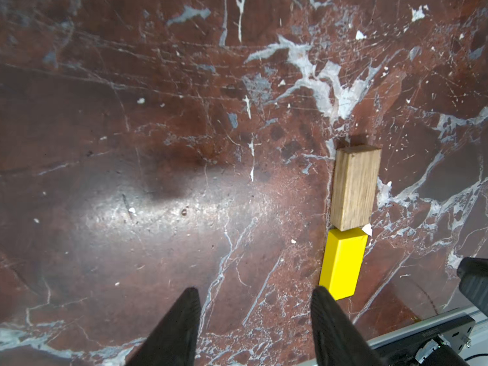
Please check if the fingers are aligned to the brown wood block @ column 358, row 160 within 50 mm. Return a boolean.
false
How far ahead of the fingertips, along the approach axis, is the brown wood block @ column 358, row 160?
81 mm
if the hand moves 100 mm straight ahead, does it still fall short of the yellow block @ column 345, row 249
Return a boolean.
false
what's the side-to-side gap from the fingers to the yellow block @ column 345, row 249
right 73 mm
